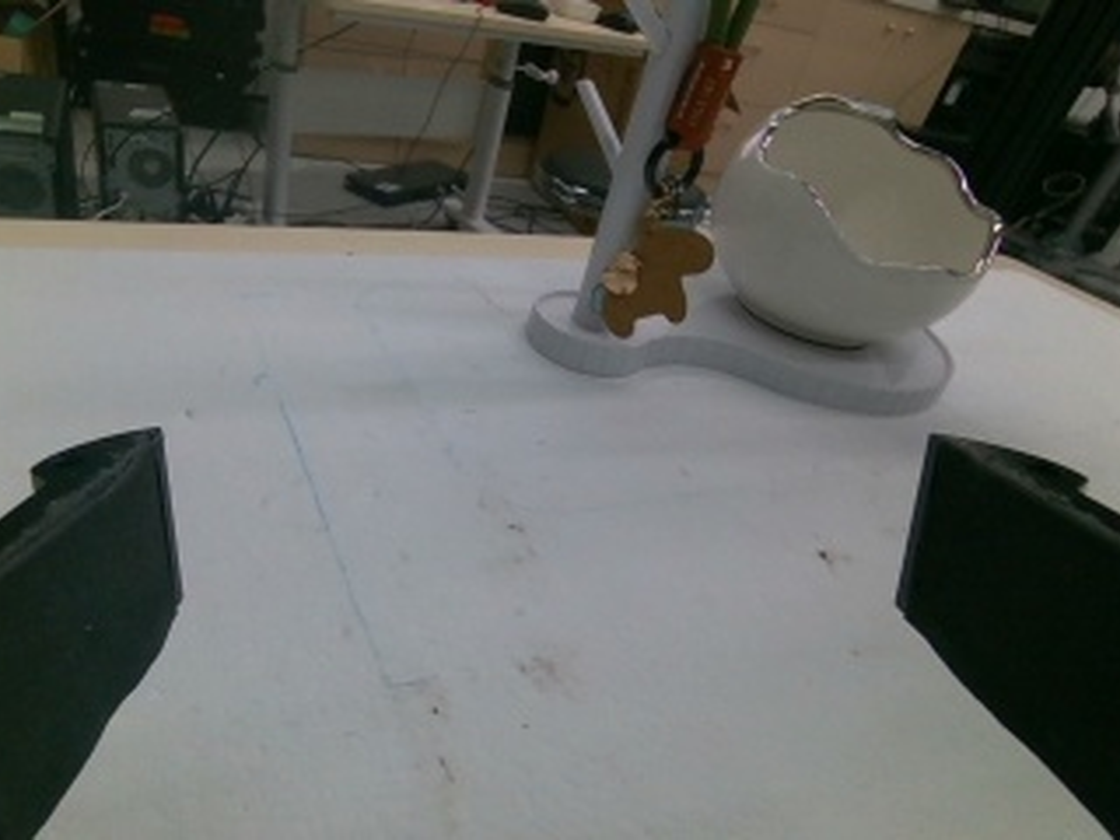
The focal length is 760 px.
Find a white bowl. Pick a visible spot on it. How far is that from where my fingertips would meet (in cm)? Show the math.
Where the fingertips would meet: pixel (527, 470), depth ≈ 11.4 cm
White bowl: pixel (873, 222), depth ≈ 42.4 cm
Forward = object depth − fingertip depth = 42.4 − 11.4 = 31.0 cm
Right of the fingertips ≈ 22.0 cm
Down from the fingertips ≈ -11.8 cm
Distance = √(forward² + right² + down²) = √(31.0² + 22.0² + (-11.8)²) = 39.8 cm
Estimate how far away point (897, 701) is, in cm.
22.2
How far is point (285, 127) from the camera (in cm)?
175.0
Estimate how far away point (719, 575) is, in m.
0.253
